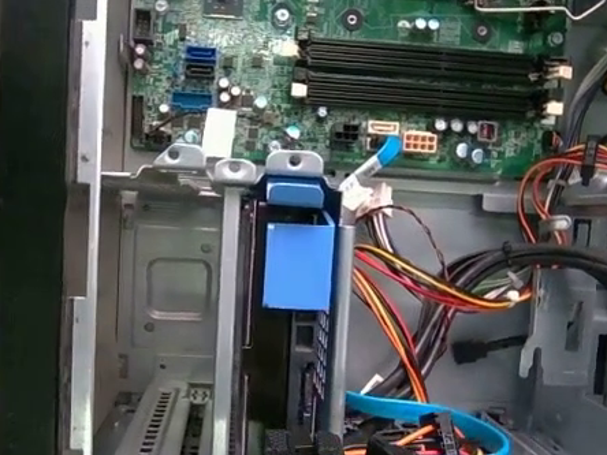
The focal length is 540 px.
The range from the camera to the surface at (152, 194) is 307 mm.
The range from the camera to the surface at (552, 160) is 297 mm.
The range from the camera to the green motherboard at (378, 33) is 307 mm.
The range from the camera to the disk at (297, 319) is 169 mm.
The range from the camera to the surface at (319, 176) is 163 mm.
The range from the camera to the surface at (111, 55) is 246 mm.
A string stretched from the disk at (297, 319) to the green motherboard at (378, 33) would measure 199 mm.
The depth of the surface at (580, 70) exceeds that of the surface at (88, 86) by 185 mm.
